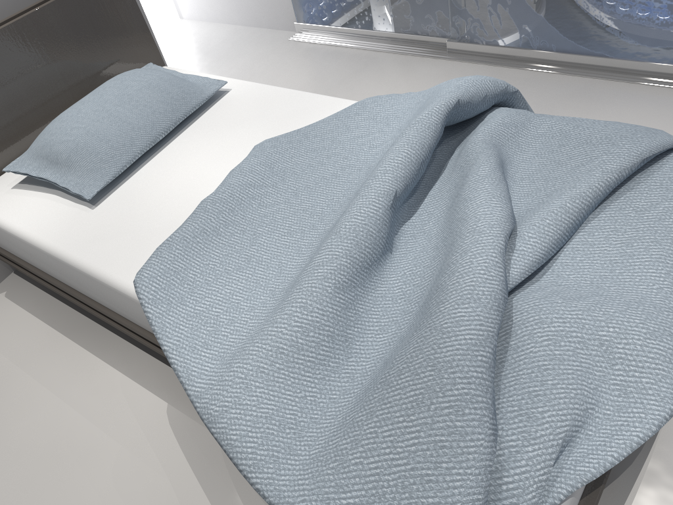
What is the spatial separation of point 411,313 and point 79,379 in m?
1.24

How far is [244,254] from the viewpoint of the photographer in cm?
146

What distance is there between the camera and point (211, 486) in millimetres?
1537

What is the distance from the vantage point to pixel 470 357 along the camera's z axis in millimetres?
980

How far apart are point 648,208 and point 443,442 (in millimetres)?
781

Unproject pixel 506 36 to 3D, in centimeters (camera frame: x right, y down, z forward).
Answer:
(79, -101, 272)

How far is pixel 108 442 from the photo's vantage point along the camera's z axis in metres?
1.70

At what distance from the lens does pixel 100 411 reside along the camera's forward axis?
5.86ft

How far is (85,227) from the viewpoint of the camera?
1753mm

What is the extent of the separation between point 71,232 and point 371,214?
0.98 m

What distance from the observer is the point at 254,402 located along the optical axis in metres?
1.12

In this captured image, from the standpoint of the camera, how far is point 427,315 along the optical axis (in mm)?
1113

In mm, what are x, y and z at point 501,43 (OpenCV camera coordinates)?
(781, -989, 2752)

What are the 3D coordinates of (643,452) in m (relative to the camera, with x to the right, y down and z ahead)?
(0.73, 0.47, 1.38)

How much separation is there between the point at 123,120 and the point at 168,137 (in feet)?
0.54

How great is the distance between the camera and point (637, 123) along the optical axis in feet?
7.44

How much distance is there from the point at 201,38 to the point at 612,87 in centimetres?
252

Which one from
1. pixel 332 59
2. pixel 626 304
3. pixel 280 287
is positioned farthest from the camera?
pixel 332 59

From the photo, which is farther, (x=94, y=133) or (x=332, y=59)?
(x=332, y=59)

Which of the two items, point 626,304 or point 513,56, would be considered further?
point 513,56

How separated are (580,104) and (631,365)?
67.6 inches

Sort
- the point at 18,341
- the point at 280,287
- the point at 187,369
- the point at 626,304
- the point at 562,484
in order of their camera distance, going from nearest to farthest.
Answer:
the point at 562,484
the point at 626,304
the point at 187,369
the point at 280,287
the point at 18,341

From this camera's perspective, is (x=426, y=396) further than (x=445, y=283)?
No
